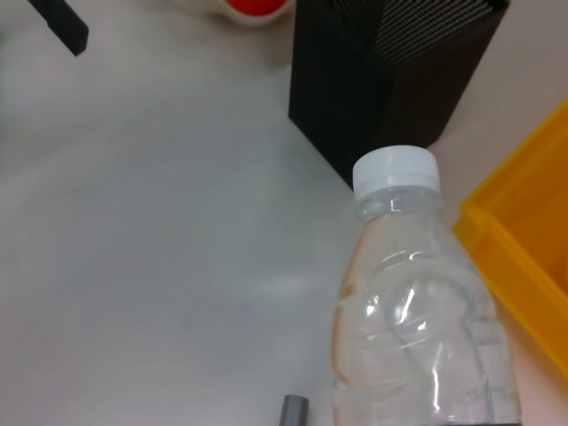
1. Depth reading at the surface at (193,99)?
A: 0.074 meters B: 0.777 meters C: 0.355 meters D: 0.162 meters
C
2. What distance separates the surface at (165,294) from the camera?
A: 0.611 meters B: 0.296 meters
B
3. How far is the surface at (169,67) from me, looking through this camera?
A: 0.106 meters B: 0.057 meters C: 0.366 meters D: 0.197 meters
C
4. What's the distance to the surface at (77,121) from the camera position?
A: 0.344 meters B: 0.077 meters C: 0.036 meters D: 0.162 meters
A
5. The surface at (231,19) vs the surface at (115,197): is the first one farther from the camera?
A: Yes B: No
A
